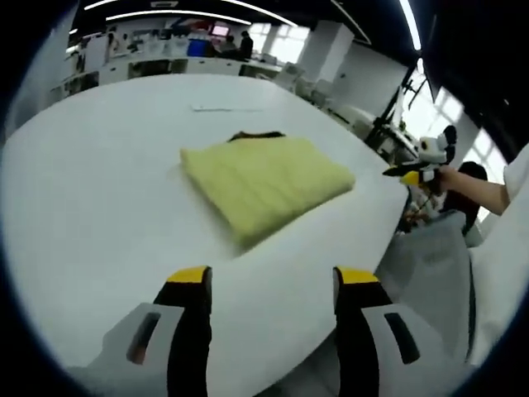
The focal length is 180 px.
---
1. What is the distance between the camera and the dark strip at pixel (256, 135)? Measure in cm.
40
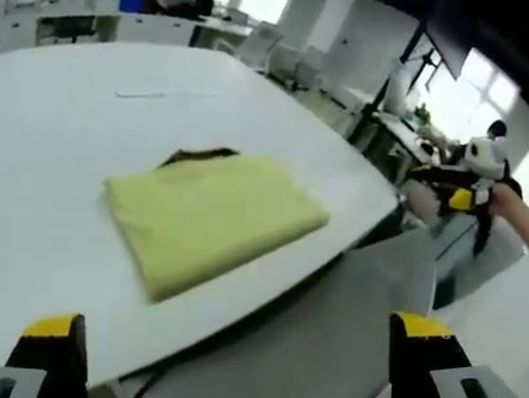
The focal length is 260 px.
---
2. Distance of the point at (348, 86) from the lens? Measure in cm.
453
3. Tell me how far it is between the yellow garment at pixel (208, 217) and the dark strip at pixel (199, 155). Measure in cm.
15
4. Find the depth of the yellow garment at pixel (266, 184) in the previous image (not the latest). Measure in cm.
27
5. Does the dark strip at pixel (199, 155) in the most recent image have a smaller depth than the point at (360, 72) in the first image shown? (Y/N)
Y
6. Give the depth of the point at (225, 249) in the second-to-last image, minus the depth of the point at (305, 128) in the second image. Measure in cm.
-64
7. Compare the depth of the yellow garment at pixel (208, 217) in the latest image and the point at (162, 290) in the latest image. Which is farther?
yellow garment at pixel (208, 217) in the latest image
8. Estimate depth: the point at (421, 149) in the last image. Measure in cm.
95
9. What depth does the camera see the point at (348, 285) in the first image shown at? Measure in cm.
8
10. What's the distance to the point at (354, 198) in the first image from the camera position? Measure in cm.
38
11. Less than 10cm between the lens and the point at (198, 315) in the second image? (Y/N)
N
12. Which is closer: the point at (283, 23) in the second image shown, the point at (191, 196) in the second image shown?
point at (191, 196) in the second image shown
